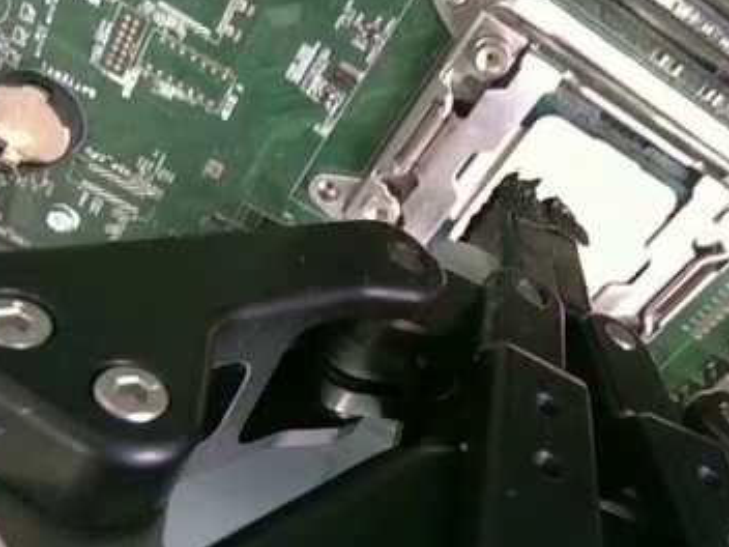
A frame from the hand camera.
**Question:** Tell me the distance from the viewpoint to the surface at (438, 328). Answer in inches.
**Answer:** Looks like 4.5 in.

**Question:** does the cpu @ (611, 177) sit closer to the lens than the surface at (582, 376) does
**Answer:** no

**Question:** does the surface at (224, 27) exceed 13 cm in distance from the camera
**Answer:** yes

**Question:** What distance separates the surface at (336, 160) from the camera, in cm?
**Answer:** Somewhere near 19.5 cm.

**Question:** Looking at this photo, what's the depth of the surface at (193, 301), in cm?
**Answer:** Close to 8.6 cm.

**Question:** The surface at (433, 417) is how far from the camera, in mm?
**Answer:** I'd say 106 mm.

